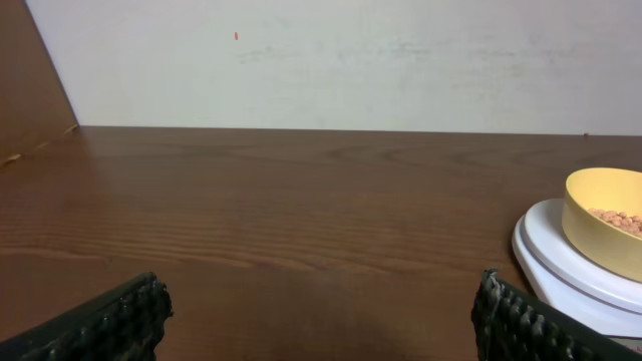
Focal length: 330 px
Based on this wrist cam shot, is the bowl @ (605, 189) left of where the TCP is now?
No.
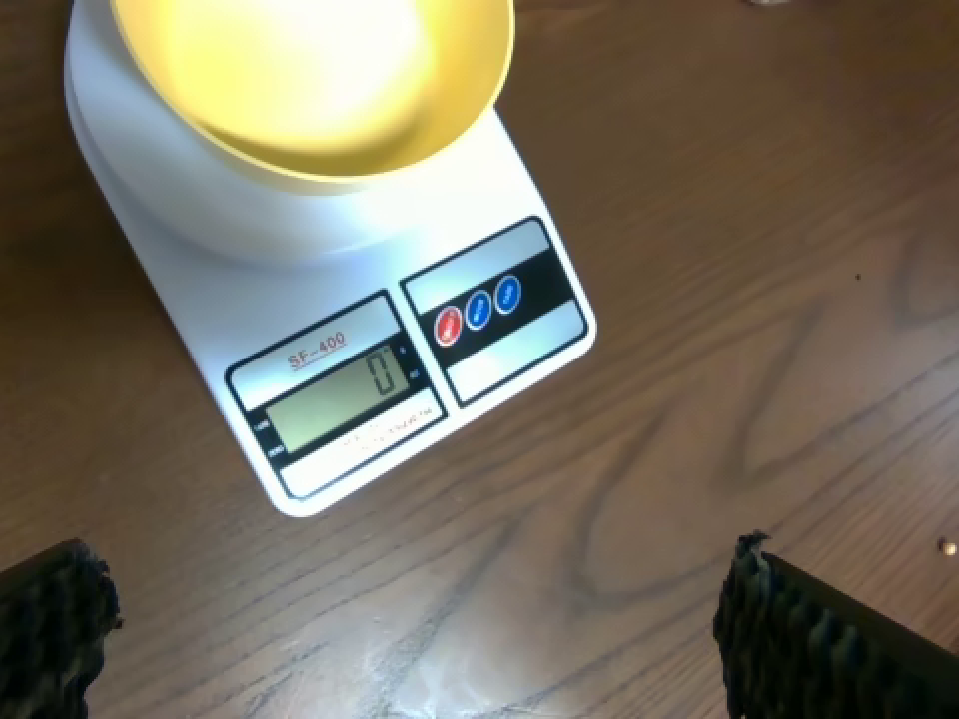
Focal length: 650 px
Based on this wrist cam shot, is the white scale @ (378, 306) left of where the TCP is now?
Yes.
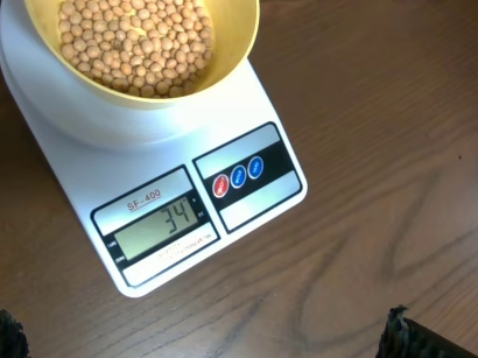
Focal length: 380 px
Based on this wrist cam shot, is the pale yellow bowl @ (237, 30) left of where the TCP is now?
No.
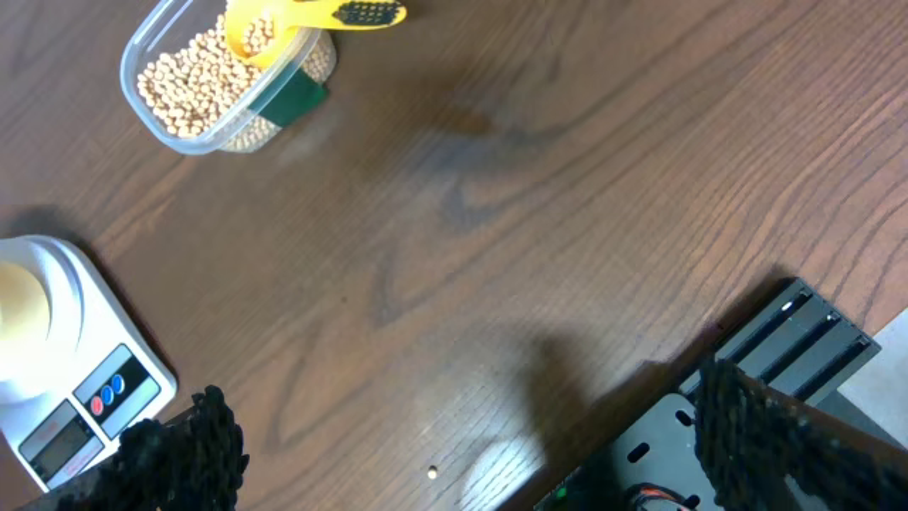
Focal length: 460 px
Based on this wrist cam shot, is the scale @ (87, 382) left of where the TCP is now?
Yes.
